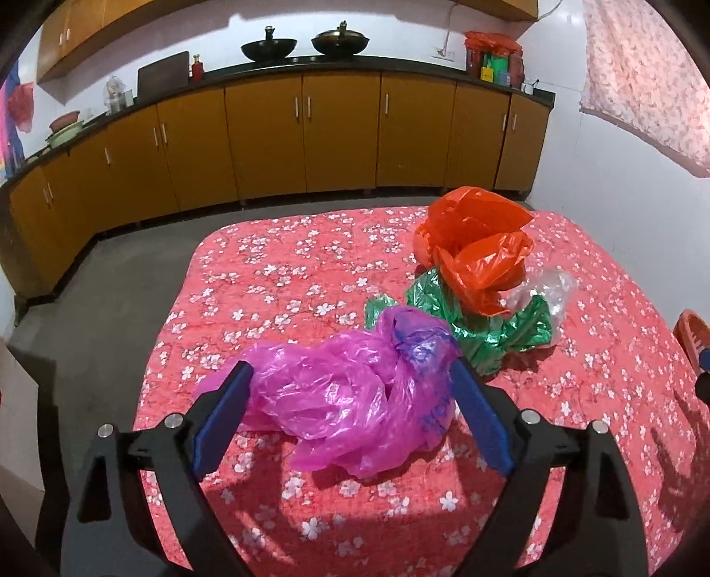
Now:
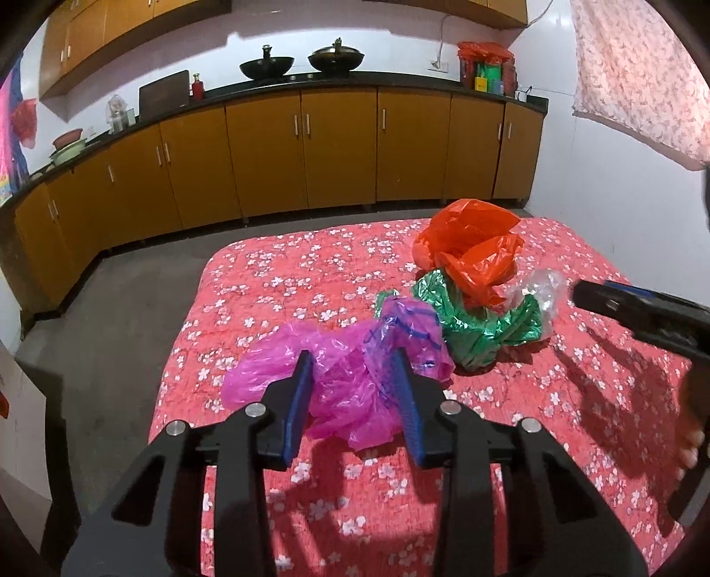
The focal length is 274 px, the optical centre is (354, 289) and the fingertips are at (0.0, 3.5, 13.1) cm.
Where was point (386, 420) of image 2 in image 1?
[402, 442]
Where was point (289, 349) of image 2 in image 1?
[279, 353]
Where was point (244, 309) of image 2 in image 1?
[233, 299]
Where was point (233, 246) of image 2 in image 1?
[225, 230]
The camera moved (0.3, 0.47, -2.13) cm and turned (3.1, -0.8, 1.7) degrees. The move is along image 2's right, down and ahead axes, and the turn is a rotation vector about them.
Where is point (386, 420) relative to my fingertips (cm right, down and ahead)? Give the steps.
In image 1: (402, 442)
Lens distortion: too large to triangulate
Depth by eye ≈ 10.9 cm
Right of the camera ≈ 1.4 cm
Down from the camera ≈ 5.7 cm
Offset = (right, down, depth) - fingertips = (1.4, 5.7, 10.9) - (0.0, 3.5, 13.1) = (1.4, 2.2, -2.2) cm
Is that point where the fingertips would close? maybe
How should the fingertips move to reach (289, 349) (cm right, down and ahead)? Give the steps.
In image 1: (279, 353)
Lens distortion: small
With the camera's turn undone = (279, 353) rotated by (-3.1, 0.8, -1.7) degrees = (284, 371)
Parallax in y = 371 - 349 = 22 px
Pixels from centre = 371 - 289 = 82 px
Depth = (focal length * move down - pixels from centre * move ahead) / parallax = (274 * 0.47 - 82 * (-2.13)) / 22 = (128.78 - (-174.66)) / 22 = 303.44 / 22 = 13.8 cm
Right of the camera ≈ -3.4 cm
Down from the camera ≈ 3.2 cm
Offset = (right, down, depth) - fingertips = (-3.4, 3.2, 13.8) - (0.0, 3.5, 13.1) = (-3.4, -0.3, 0.7) cm
Is that point where the fingertips would close? maybe
